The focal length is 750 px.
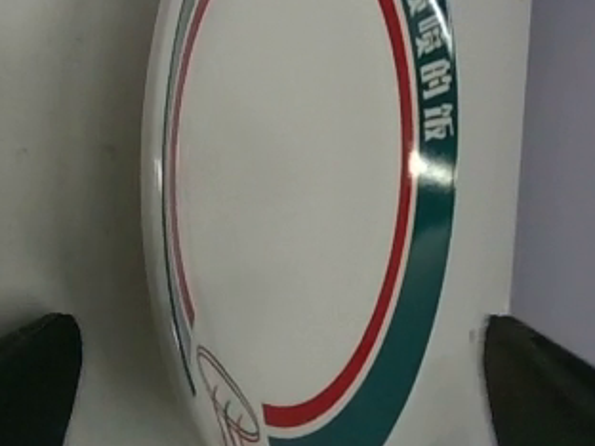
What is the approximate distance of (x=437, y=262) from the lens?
0.931 feet

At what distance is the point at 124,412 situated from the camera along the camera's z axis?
141 millimetres

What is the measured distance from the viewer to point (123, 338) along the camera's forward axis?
14.1cm

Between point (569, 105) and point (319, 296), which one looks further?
point (569, 105)

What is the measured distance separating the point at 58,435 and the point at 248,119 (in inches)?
3.12

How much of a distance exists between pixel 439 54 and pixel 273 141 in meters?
0.111

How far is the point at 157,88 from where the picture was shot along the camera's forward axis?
0.117 metres

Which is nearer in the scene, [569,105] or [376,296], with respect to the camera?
[376,296]

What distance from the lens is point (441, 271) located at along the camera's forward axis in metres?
0.289

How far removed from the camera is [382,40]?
22.8 cm

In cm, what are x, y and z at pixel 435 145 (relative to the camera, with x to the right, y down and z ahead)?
(5.1, -2.8, 27.5)

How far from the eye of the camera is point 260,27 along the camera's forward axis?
6.68 inches

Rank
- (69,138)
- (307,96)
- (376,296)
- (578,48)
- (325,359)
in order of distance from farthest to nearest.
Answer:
(578,48) > (376,296) > (325,359) > (307,96) > (69,138)

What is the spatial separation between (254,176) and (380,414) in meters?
0.110

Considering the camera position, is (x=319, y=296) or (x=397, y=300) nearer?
(x=319, y=296)

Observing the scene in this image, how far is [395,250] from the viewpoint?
251mm

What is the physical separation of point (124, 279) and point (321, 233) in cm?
7.6

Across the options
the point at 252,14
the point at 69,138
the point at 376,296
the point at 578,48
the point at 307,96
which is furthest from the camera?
the point at 578,48

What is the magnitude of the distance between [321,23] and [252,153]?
4.5 centimetres

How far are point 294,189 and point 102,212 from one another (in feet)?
0.219

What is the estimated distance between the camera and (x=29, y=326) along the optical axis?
120mm

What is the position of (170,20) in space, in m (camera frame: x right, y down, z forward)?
(-0.020, -0.032, 0.118)

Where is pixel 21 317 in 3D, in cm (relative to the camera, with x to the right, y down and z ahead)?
(-4.4, 1.5, 11.9)
